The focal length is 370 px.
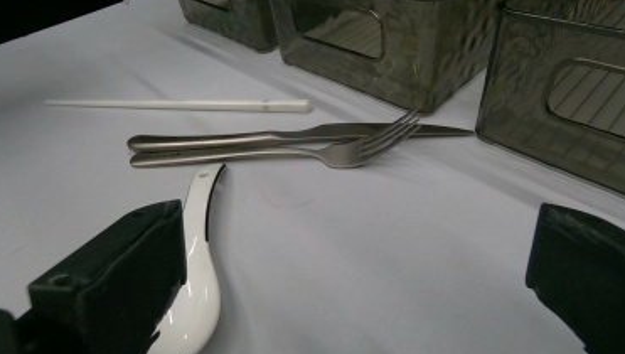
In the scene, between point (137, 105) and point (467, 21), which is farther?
point (137, 105)

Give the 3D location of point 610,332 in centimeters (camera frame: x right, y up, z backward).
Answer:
(5.4, -2.8, -6.4)

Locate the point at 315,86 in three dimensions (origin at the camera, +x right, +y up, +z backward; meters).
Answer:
(0.003, 0.070, -0.287)

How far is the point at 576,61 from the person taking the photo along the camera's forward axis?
15.9cm

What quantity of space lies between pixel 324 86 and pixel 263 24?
0.300 feet

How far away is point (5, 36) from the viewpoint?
0.482 m

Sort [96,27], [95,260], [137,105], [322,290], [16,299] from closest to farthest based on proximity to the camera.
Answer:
[95,260] → [322,290] → [16,299] → [137,105] → [96,27]

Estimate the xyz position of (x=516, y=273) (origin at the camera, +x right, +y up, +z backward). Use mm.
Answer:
(88, -42, -156)

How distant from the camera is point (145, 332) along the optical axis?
0.070 meters

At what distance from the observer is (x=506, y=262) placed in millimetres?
160

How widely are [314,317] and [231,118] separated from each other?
16.8 centimetres

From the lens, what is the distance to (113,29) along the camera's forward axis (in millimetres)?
449

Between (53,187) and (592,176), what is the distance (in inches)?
12.70

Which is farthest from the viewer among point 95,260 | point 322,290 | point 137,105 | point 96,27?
point 96,27

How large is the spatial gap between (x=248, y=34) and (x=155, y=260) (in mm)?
308

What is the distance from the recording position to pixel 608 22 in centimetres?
29.7

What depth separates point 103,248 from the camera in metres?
0.066

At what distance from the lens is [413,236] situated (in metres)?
0.177

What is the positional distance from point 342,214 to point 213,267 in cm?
7.0

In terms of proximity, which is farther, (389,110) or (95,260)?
(389,110)

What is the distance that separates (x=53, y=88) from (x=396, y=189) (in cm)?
34.8

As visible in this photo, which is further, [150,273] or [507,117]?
[507,117]

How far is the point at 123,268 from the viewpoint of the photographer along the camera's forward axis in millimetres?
64
